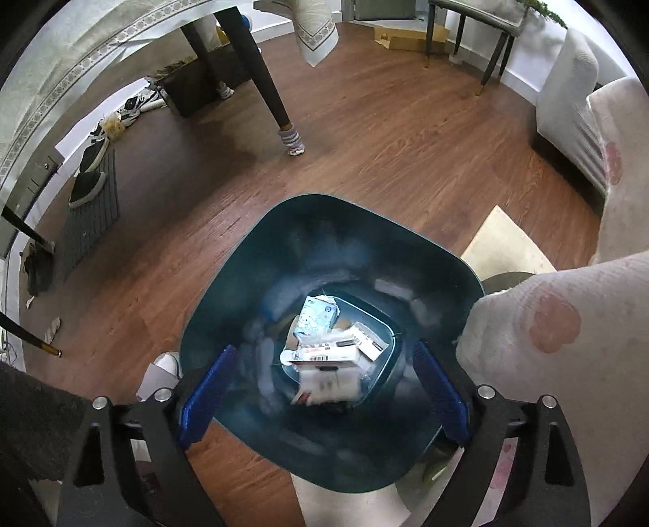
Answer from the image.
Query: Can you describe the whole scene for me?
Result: I am looking down into a dark teal bin that holds a few small, mostly white boxes and packets. Around it is a reddish-brown wooden floor, with pale furniture on the right and a table with a light cloth at the upper left. Several shoes sit on and near a dark mat by the wall on the left.
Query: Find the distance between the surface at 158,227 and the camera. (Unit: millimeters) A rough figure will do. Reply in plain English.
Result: Maybe 581 mm.
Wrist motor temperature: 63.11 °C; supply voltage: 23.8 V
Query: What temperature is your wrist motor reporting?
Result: 63.11 °C
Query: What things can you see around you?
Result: I can see a dark teal bin with small boxes and packets in it, a wooden floor, shoes on a dark mat, a cloth-covered table, a chair and pale fabric-covered furniture.
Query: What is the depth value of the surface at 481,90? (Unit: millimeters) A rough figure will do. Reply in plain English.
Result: Around 759 mm.
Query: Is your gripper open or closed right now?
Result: My gripper is open, with its two blue-padded fingers well apart.
